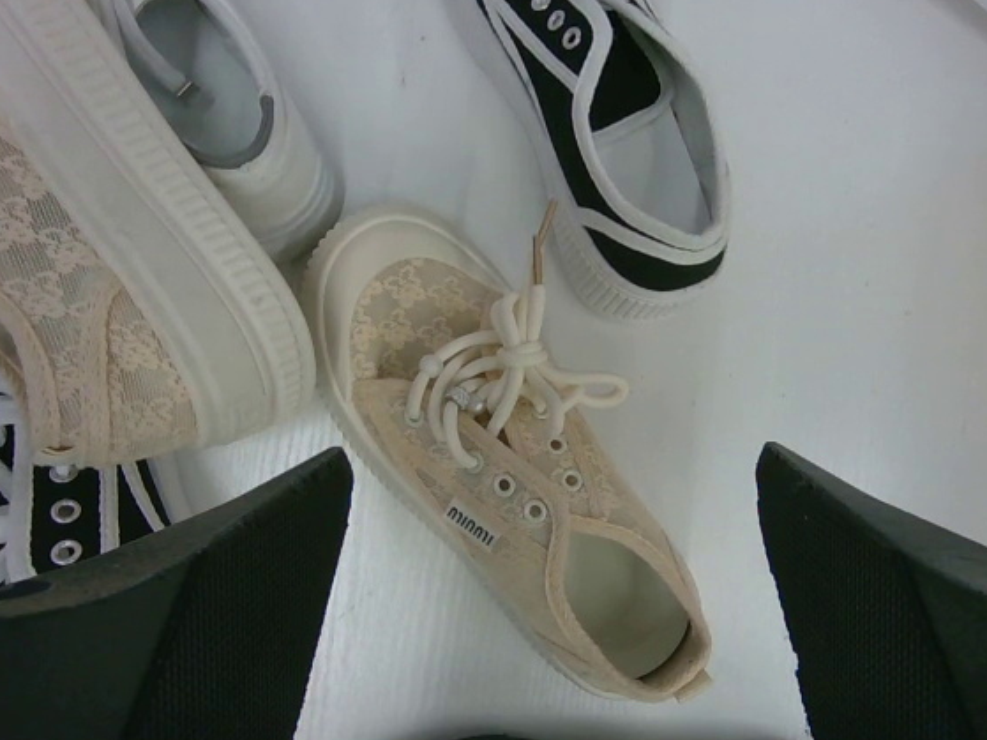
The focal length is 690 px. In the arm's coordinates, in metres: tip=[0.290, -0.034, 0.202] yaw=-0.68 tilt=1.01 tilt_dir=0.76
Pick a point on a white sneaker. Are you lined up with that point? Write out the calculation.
White sneaker: at (198, 60)
Where the gripper would land, going straight down: (486, 458)
Gap right in the image ≈ -0.122 m
Gap up in the image ≈ 0.166 m
Image right, in the arm's axes = (cos(yaw), sin(yaw)) = (cos(-0.68), sin(-0.68)) = (0.778, -0.629)
Image up, in the arm's axes = (-sin(yaw), cos(yaw)) = (0.629, 0.778)
Move = gap right · image right + gap up · image up = -0.122 · (0.778, -0.629) + 0.166 · (0.629, 0.778) = (0.009, 0.206) m
New position = tip + move = (0.290, -0.034) + (0.009, 0.206) = (0.299, 0.172) m
Distance to move = √(0.009² + 0.206²) = 0.206 m
Lined up (within 0.02 m)? 0.206 ≥ 0.02, so no
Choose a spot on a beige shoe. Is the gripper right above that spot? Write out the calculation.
Beige shoe: at (449, 398)
Where the gripper would land, going straight down: (486, 458)
Gap right in the image ≈ -0.015 m
Gap up in the image ≈ 0.024 m
Image right, in the arm's axes = (cos(yaw), sin(yaw)) = (cos(-0.68), sin(-0.68)) = (0.778, -0.629)
Image up, in the arm's axes = (-sin(yaw), cos(yaw)) = (0.629, 0.778)
Move = gap right · image right + gap up · image up = -0.015 · (0.778, -0.629) + 0.024 · (0.629, 0.778) = (0.003, 0.028) m
New position = tip + move = (0.290, -0.034) + (0.003, 0.028) = (0.293, -0.006) m
Distance to move = √(0.003² + 0.028²) = 0.028 m
Lined up (within 0.02 m)? 0.028 ≥ 0.02, so no
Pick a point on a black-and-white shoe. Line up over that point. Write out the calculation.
Black-and-white shoe: at (558, 22)
Where the gripper would land, going straight down: (486, 458)
Gap right in the image ≈ 0.025 m
Gap up in the image ≈ 0.174 m
Image right, in the arm's axes = (cos(yaw), sin(yaw)) = (cos(-0.68), sin(-0.68)) = (0.778, -0.629)
Image up, in the arm's axes = (-sin(yaw), cos(yaw)) = (0.629, 0.778)
Move = gap right · image right + gap up · image up = 0.025 · (0.778, -0.629) + 0.174 · (0.629, 0.778) = (0.129, 0.120) m
New position = tip + move = (0.290, -0.034) + (0.129, 0.120) = (0.419, 0.086) m
Distance to move = √(0.129² + 0.120²) = 0.176 m
Lined up before moving (within 0.02 m)? 0.176 ≥ 0.02, so no
